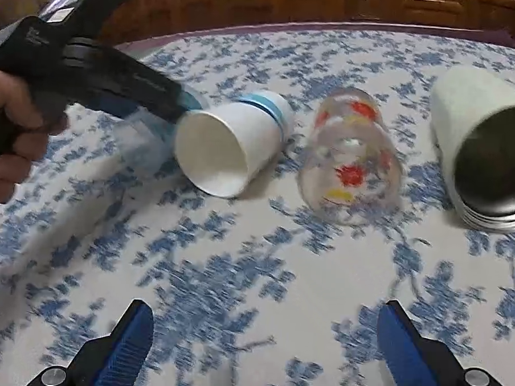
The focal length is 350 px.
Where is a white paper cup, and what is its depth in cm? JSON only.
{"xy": [224, 144], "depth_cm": 24.6}
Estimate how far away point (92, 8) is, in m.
0.170
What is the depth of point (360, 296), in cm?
18.6
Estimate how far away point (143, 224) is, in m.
0.262
